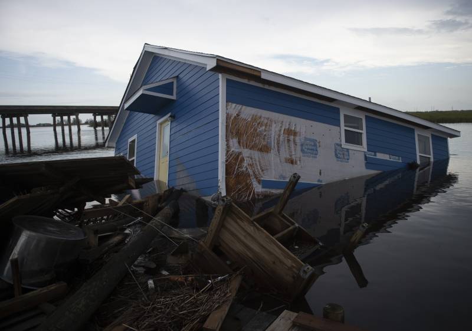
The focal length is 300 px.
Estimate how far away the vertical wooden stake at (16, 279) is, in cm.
293.9
